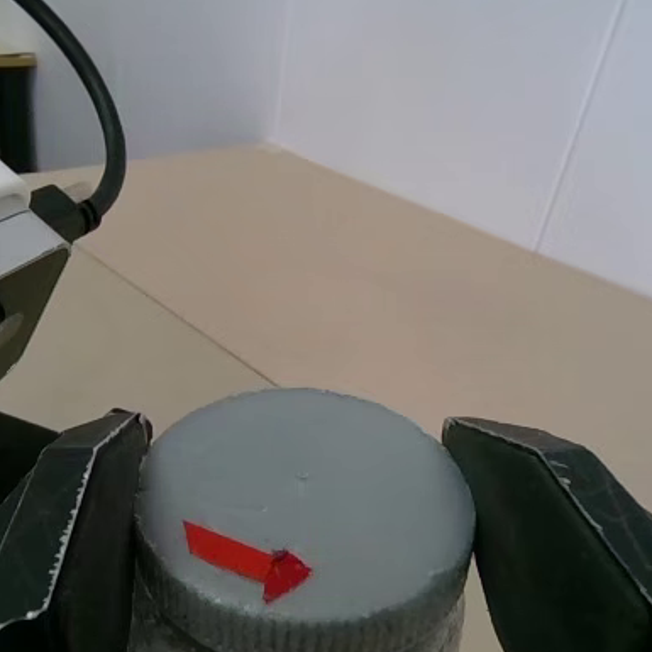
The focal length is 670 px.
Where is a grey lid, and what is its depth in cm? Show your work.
Position in the image: (319, 476)
Edges: (137, 518), (471, 542)
Size in pixels = sqrt((471 - 137)^2 + (542 - 518)^2) = 335 px
Actual size: about 4.3 cm
Distance from the camera = focal length * actual size / size in pixels = 670 * 4.3 / 335 = 8.6 cm
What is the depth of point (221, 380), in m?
0.421
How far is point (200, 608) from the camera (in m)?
0.077
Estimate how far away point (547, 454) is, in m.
0.076
